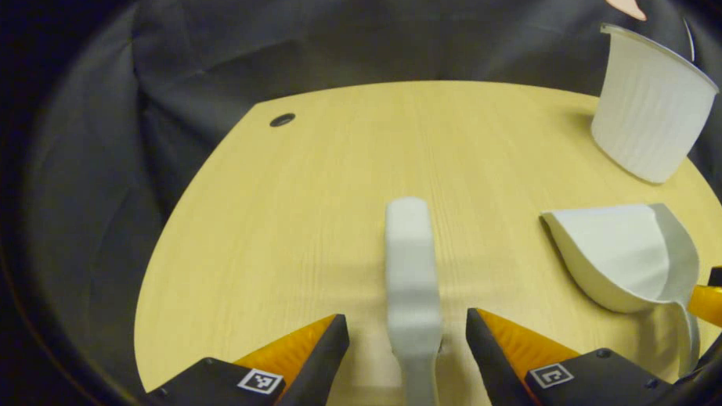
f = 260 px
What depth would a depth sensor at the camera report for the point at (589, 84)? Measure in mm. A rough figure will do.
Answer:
Approximately 400 millimeters
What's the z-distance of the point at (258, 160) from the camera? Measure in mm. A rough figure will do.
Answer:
Approximately 423 millimeters
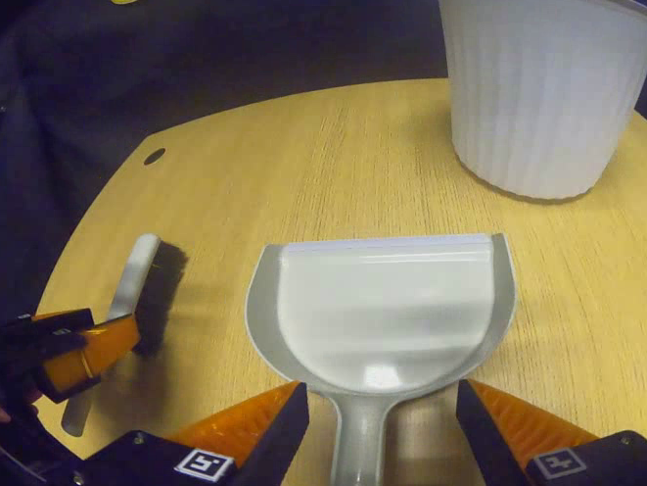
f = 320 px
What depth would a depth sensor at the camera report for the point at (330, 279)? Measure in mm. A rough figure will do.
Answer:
Approximately 242 millimeters
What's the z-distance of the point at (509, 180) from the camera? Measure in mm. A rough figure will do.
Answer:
Approximately 243 millimeters
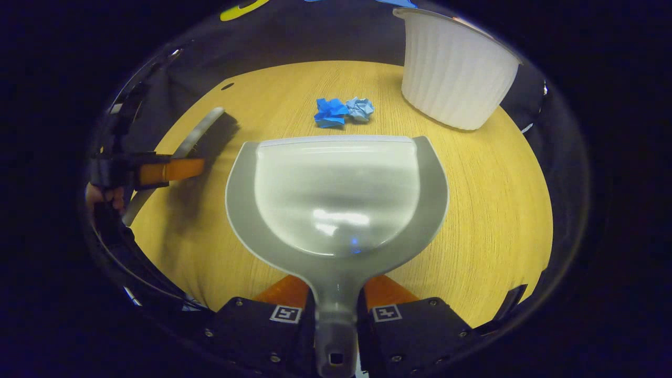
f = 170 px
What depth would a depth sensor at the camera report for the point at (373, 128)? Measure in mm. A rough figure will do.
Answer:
Approximately 235 millimeters
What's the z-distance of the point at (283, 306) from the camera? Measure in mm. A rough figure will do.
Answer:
Approximately 73 millimeters
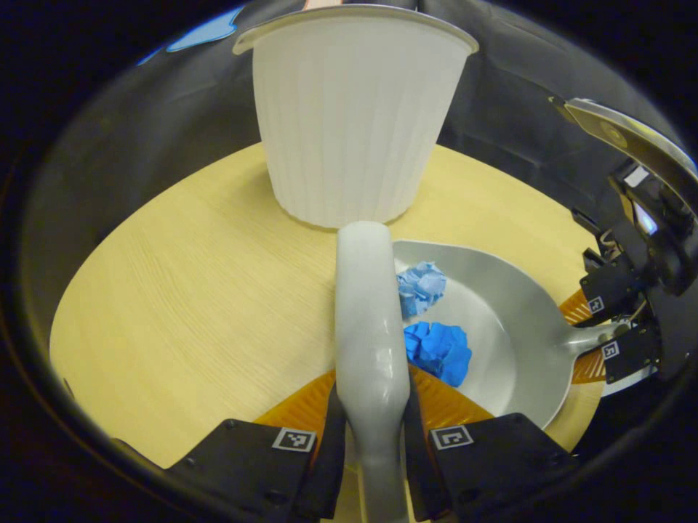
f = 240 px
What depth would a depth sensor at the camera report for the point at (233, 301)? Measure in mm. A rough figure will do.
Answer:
Approximately 217 millimeters
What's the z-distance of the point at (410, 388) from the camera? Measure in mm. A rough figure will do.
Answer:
Approximately 101 millimeters
